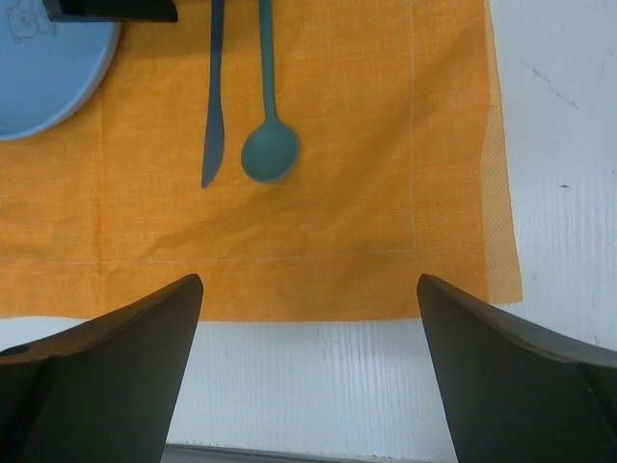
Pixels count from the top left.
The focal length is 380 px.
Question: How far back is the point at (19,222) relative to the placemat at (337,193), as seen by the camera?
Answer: Approx. 5.1 cm.

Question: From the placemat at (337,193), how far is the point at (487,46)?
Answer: Approx. 12.9 cm.

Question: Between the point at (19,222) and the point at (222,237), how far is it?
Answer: Approx. 17.9 cm.

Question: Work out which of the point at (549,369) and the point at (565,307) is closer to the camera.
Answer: The point at (549,369).

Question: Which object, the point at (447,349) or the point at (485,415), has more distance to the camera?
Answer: The point at (447,349).

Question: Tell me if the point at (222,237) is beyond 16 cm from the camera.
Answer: Yep.

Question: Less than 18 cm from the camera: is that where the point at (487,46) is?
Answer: Nope.

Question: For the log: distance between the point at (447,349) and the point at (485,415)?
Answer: Approx. 2.6 cm.

